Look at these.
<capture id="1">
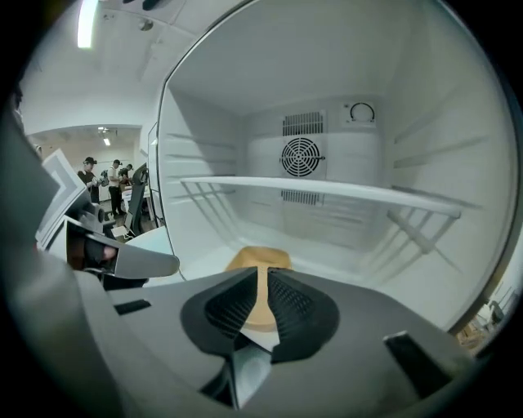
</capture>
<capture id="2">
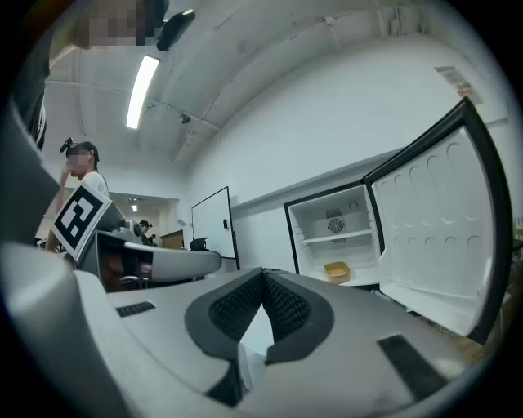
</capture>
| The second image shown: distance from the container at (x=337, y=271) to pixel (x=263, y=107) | 207.2 centimeters. |
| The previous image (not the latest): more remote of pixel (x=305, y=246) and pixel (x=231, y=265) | Pixel (x=305, y=246). |
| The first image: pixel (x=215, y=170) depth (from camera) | 28.3 centimeters. |
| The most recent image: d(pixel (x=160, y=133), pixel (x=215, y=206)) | 229.8 centimeters. |
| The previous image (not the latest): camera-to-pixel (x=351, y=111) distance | 16.5 centimeters. |
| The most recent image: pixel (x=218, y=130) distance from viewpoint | 222.2 centimeters. |
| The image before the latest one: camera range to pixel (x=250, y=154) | 31.5 centimeters. |
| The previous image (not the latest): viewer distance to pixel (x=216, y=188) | 29.6 centimeters. |
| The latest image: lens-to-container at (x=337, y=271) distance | 57.6 centimeters. |
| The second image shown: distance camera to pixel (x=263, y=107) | 149.3 centimeters. |
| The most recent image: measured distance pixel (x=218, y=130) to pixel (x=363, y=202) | 272.4 centimeters. |
